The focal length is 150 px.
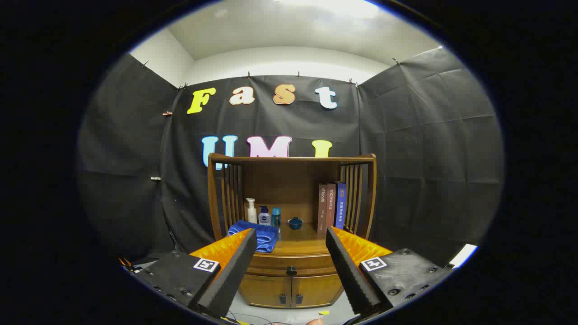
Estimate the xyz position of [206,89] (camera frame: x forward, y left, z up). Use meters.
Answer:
(1.085, 0.858, 0.908)

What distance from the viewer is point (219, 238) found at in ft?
1.41

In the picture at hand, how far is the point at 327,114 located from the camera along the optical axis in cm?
116.6

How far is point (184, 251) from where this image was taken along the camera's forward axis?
0.93 metres

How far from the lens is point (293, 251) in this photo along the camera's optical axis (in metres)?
0.47

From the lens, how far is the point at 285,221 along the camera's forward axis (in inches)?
30.41

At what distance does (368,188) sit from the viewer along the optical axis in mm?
463

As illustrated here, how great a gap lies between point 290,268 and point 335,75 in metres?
1.85

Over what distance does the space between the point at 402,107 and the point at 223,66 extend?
1828 millimetres

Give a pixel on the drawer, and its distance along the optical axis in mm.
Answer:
(291,266), 412 mm

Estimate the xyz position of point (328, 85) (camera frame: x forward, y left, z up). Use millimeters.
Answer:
(1221, -353, 950)

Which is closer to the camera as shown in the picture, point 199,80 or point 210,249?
point 210,249

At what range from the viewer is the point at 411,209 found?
2.272 ft

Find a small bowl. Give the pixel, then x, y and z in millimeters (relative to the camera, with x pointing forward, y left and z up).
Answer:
[295, 222], at (666, -14, -299)

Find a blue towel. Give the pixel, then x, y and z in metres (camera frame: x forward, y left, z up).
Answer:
[261, 234], at (0.493, 0.117, -0.285)

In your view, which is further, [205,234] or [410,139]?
[205,234]

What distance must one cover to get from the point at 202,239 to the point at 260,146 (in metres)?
1.09

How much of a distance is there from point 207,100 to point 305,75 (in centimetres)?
102.3

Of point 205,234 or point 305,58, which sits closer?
point 205,234

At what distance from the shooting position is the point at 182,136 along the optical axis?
3.292 ft

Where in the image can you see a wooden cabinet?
[291, 289]
